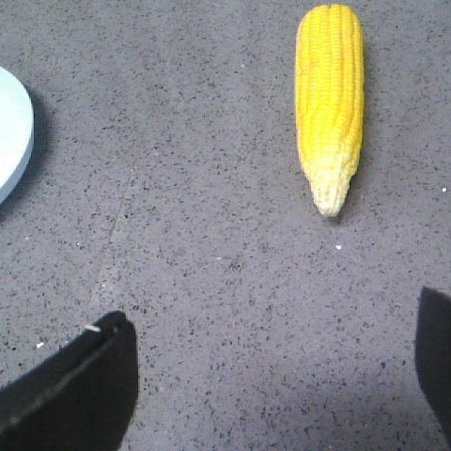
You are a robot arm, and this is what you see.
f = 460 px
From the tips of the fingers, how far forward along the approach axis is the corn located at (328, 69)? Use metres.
Estimated 0.24 metres.
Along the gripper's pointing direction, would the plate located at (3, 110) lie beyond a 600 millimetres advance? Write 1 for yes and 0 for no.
0
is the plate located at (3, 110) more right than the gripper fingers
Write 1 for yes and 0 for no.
0
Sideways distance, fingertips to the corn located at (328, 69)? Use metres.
0.04 metres right, roughly.
